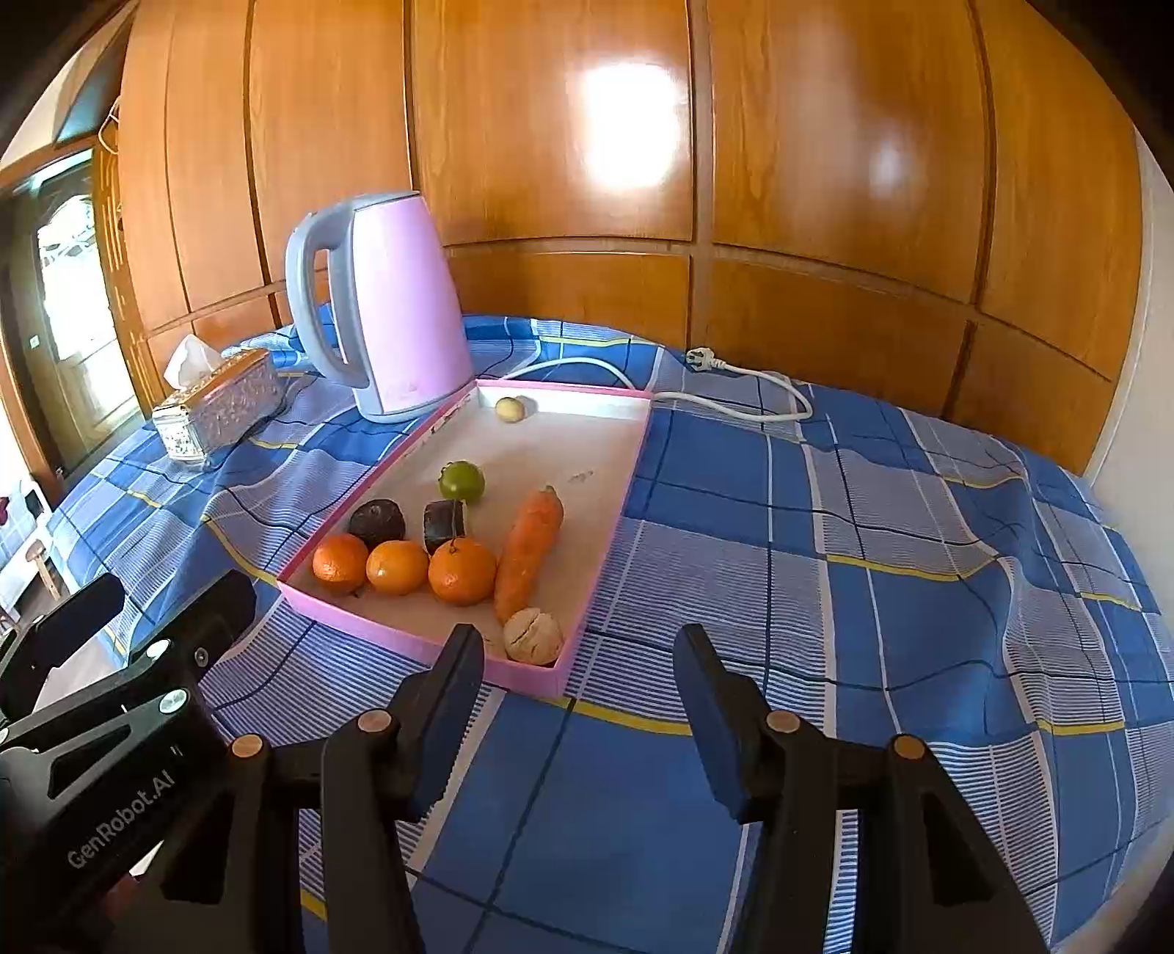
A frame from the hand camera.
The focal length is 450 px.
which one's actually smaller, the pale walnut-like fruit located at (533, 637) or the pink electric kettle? pale walnut-like fruit
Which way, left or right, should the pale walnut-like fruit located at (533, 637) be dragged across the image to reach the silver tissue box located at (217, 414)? left
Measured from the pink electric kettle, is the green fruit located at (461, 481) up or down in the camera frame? down
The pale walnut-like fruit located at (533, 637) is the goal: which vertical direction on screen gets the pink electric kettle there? down
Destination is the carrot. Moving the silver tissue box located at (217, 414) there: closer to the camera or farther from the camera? closer
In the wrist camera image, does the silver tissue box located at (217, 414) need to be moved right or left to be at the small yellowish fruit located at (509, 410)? right
